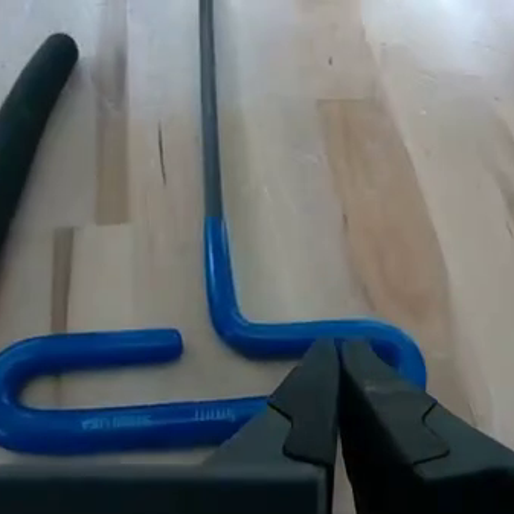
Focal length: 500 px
Measured at the fingertips, my distance to the blue-handled hex key at (96, 430) is 6 centimeters.
For the fingertips to be even with the blue handle at (391, 337), the arm must advance 2 centimeters.
